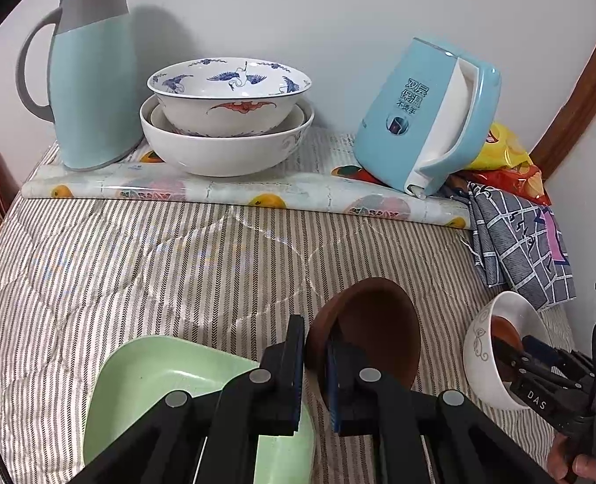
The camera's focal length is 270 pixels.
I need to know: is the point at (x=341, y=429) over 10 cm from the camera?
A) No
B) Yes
A
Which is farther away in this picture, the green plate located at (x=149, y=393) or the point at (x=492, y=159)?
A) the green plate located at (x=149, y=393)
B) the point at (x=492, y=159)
B
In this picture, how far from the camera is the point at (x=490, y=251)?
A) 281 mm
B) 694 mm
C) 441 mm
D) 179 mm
A
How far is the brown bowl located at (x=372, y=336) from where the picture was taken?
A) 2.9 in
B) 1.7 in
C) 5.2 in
C
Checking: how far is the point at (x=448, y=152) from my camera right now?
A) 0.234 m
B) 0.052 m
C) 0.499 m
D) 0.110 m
A
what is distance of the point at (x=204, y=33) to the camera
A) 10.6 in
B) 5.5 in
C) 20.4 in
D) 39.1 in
A
